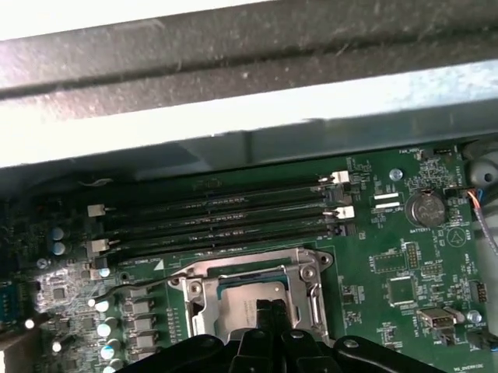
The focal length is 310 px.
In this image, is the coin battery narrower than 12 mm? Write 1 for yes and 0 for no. 0
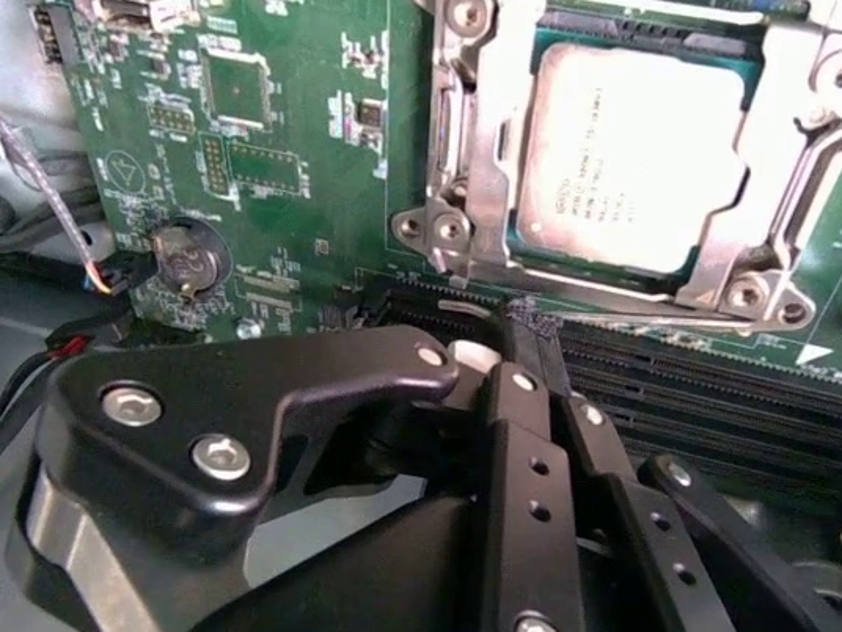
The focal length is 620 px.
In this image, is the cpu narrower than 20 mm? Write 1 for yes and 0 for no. 0
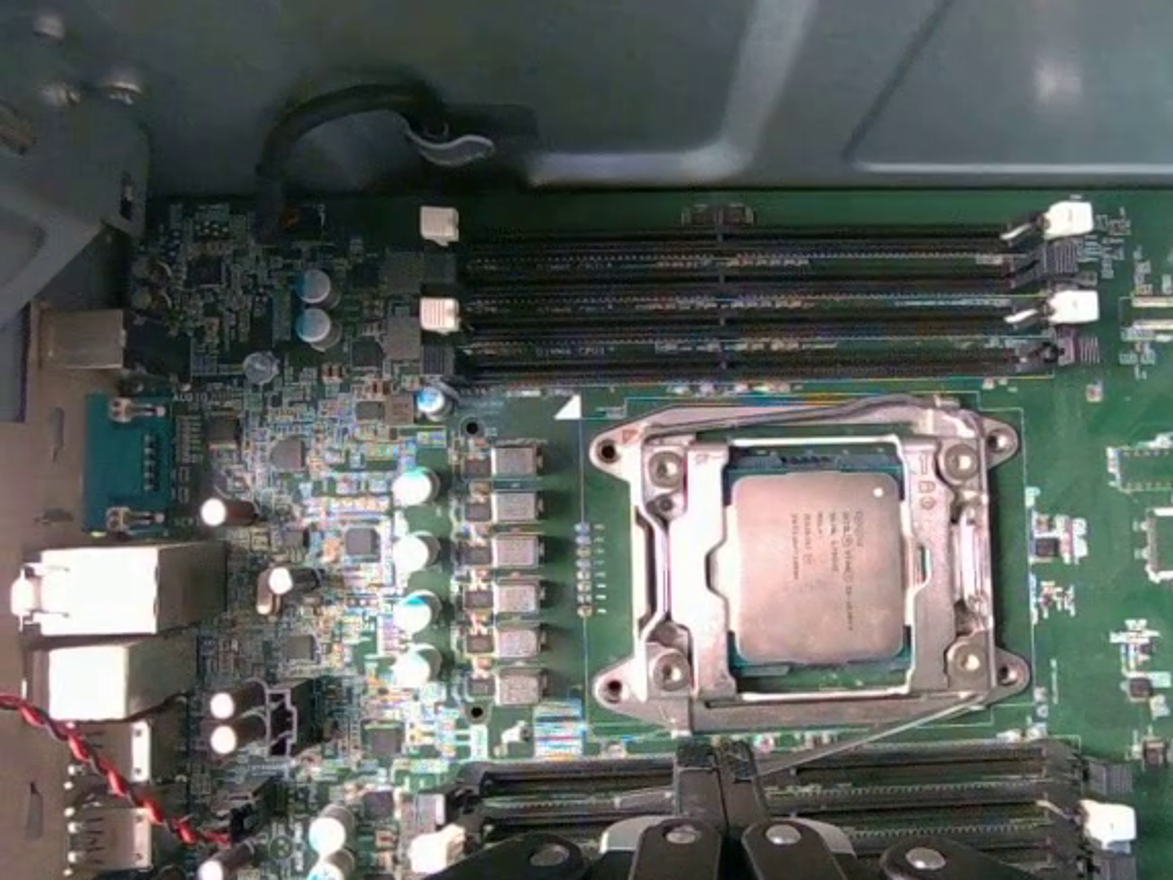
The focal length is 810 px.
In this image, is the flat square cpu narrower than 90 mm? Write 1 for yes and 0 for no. 1
